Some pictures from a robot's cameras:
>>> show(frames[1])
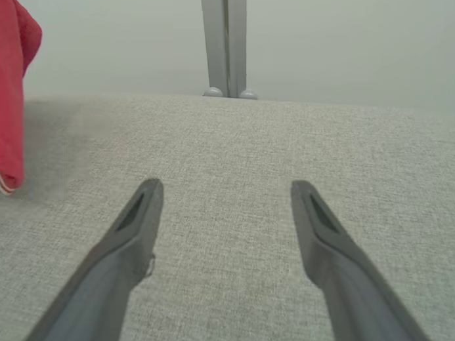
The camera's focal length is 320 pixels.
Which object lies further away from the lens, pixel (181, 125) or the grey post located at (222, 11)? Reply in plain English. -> Of pixel (181, 125) and the grey post located at (222, 11), the one farther from the camera is the grey post located at (222, 11).
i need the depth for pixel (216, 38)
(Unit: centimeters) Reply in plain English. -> Along the camera's viewing axis, pixel (216, 38) is 58.1cm out.
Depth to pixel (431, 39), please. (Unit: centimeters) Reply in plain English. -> Pixel (431, 39) appears at a camera distance of 51.7cm.
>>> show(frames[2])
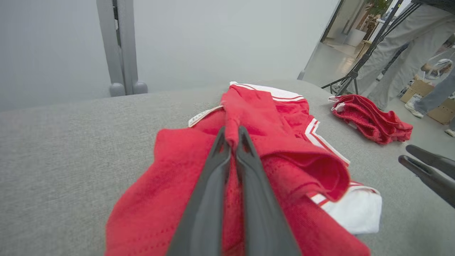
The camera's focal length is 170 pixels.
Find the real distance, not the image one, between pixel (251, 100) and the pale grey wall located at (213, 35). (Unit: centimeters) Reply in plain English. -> Between pixel (251, 100) and the pale grey wall located at (213, 35), the distance is 39.8cm.
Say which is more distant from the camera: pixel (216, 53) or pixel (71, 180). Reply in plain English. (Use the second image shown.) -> Between pixel (216, 53) and pixel (71, 180), the one lying at greater depth is pixel (216, 53).
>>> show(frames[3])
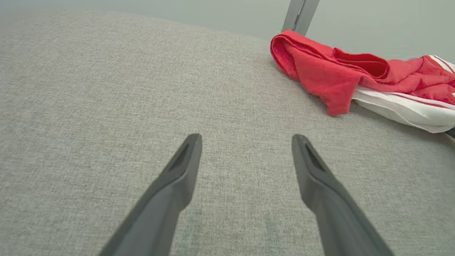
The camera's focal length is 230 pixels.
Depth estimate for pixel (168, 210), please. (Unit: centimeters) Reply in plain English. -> Along the camera's viewing axis, pixel (168, 210) is 7.2cm out.
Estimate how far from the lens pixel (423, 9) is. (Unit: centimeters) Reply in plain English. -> The distance between the lens and pixel (423, 9) is 59.4cm.
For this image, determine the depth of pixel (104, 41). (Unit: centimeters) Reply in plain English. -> Pixel (104, 41) lies at roughly 26.6cm from the camera.
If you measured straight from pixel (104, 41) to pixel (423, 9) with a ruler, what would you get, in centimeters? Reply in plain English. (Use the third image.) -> distance from pixel (104, 41) to pixel (423, 9) is roughly 81.7cm
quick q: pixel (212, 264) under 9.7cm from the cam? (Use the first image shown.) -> No.
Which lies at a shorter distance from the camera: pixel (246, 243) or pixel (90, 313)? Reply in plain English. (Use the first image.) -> From the camera's viewpoint, the closer of pixel (246, 243) and pixel (90, 313) is pixel (90, 313).
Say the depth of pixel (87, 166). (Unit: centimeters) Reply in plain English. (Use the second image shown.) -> Pixel (87, 166) has a depth from the camera of 16.5cm.
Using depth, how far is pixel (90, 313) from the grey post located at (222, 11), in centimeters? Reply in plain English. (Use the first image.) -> A string stretched from pixel (90, 313) to the grey post located at (222, 11) would measure 57.5cm.
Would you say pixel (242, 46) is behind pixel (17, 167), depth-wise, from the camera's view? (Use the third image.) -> Yes.
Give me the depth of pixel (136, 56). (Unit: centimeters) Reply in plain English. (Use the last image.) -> The range from the camera to pixel (136, 56) is 25.0cm.
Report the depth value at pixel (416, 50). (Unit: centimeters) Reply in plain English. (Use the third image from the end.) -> From the lens, pixel (416, 50) is about 53.2cm away.
